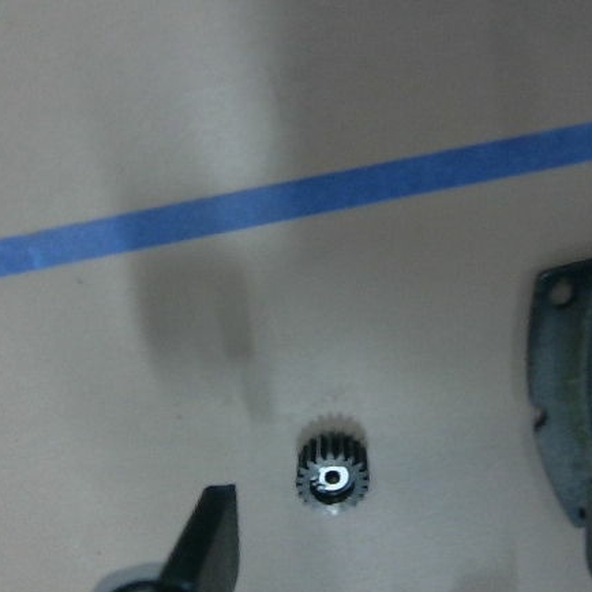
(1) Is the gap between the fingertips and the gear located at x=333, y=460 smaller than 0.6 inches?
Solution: No
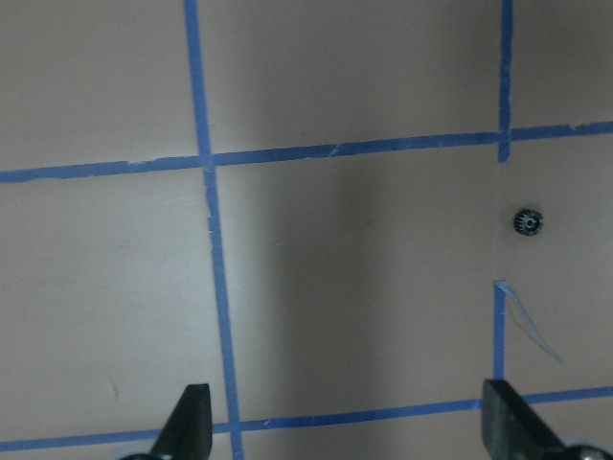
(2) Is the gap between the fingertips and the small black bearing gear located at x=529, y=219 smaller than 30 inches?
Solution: Yes
